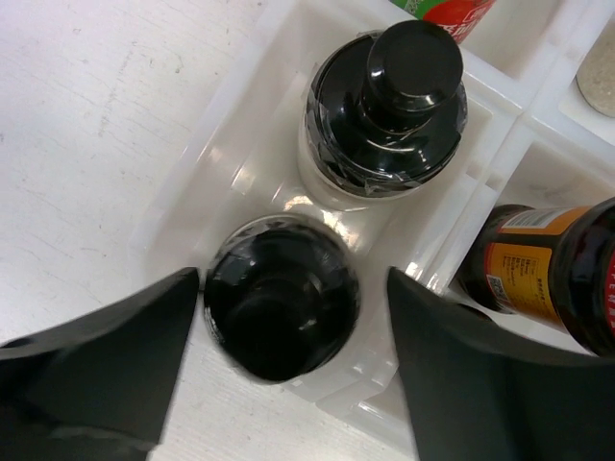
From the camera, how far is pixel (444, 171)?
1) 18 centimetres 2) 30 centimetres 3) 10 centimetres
1
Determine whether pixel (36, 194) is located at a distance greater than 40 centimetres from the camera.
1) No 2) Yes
1
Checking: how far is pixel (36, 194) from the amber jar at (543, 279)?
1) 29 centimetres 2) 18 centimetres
1
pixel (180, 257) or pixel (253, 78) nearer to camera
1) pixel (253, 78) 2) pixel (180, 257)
1
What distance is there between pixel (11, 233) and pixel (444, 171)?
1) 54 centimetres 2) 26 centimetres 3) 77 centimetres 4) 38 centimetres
2
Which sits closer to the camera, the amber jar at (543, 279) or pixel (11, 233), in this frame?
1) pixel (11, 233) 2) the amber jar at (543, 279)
2
